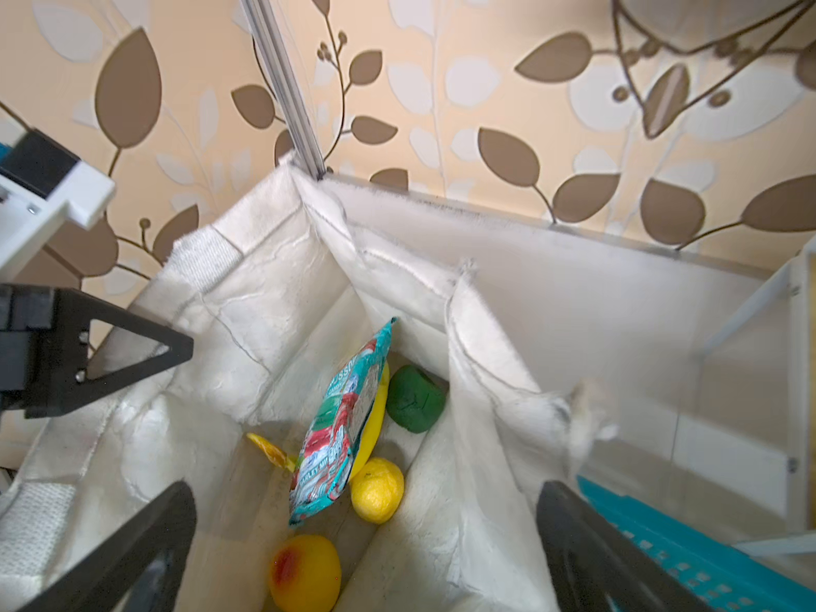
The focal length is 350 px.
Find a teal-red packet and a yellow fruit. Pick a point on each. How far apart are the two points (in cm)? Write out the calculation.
Teal-red packet: pixel (329, 450), depth ~ 28.6 cm
Yellow fruit: pixel (305, 569), depth ~ 31.0 cm
Gap across the image ~ 11.1 cm
Depth gap = 31.0 - 28.6 = 2.4 cm
Distance = sqrt(gap across the image**2 + depth gap**2) = sqrt(11.1**2 + 2.4**2) = 11.4 cm
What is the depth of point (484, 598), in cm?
22.8
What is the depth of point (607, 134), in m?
0.443
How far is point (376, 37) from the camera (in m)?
0.523
